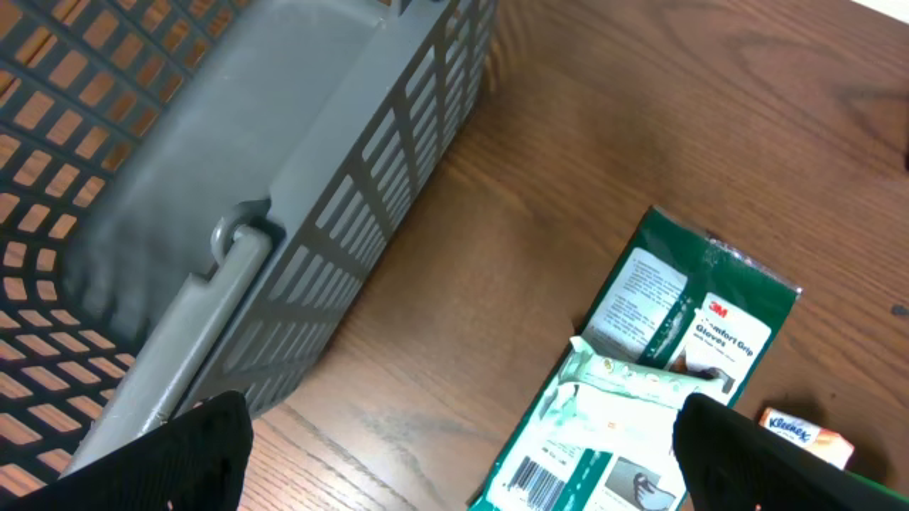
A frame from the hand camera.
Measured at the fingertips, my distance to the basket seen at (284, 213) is 0.080 meters.
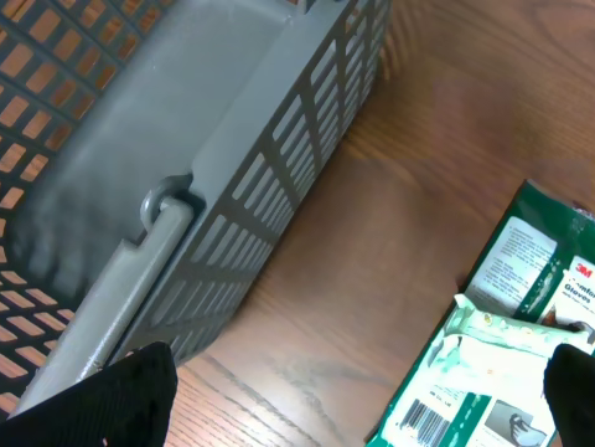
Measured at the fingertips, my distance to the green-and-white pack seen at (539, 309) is 0.331 meters.
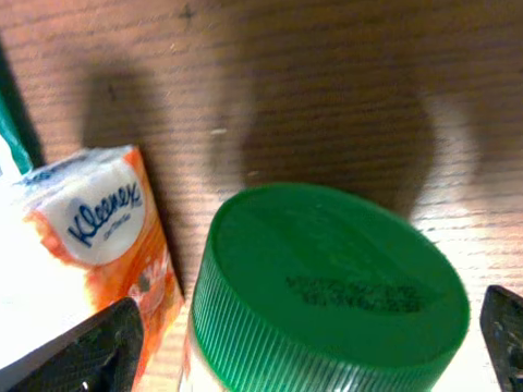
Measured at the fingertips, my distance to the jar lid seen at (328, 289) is 0.024 meters.
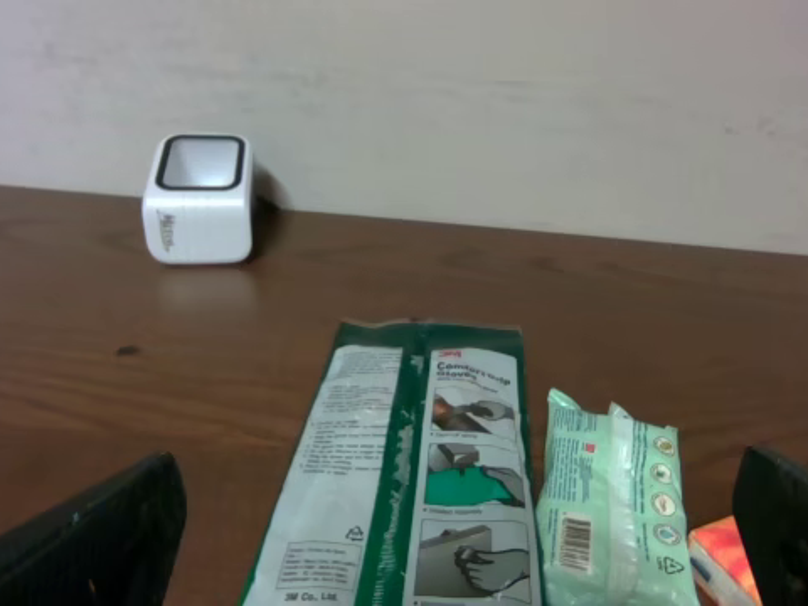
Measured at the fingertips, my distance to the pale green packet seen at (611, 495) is 0.218 meters.
